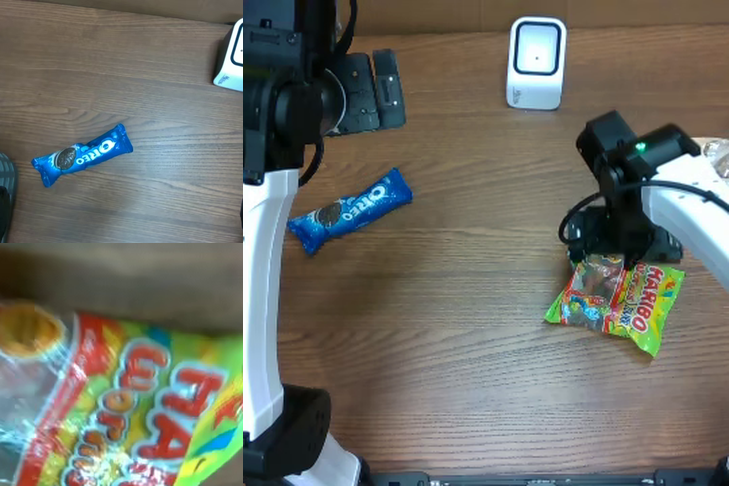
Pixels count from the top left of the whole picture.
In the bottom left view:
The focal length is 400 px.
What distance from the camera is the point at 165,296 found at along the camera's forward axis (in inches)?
6.31

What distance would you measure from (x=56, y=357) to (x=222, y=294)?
0.073 metres

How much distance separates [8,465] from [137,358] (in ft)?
0.192

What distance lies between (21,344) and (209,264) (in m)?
0.077

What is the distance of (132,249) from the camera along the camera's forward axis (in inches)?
5.82

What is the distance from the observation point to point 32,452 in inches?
5.47

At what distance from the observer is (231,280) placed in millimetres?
163

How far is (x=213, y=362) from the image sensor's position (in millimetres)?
146

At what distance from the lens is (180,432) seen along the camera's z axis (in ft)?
0.486

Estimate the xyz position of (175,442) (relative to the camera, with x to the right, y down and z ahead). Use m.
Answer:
(0.018, 0.027, 0.149)

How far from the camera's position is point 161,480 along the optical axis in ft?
0.498

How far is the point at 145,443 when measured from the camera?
147 mm

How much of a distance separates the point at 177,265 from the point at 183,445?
0.211ft

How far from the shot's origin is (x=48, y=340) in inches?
4.88

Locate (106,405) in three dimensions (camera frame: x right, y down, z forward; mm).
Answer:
(-5, 14, 139)

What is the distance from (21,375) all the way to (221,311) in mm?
84

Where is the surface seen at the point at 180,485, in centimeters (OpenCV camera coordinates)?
(2.0, 4.4, 15.7)
